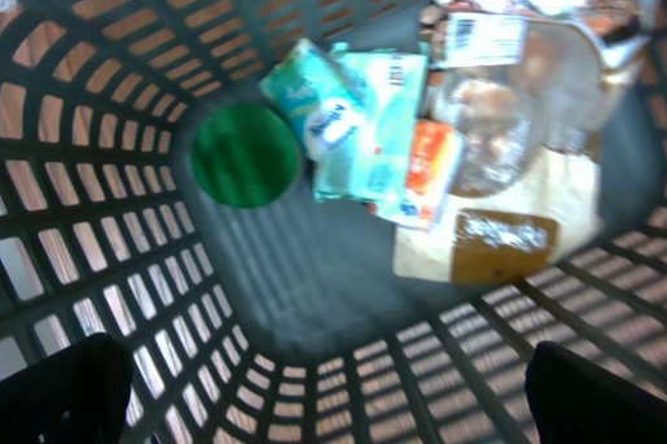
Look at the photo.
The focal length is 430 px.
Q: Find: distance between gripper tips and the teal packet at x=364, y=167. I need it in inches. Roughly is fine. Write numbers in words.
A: nine inches
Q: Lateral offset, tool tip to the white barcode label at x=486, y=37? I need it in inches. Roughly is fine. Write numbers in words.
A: five inches to the right
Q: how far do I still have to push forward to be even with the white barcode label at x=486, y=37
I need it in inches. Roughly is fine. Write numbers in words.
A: ten inches
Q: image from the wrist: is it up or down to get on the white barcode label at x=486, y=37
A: up
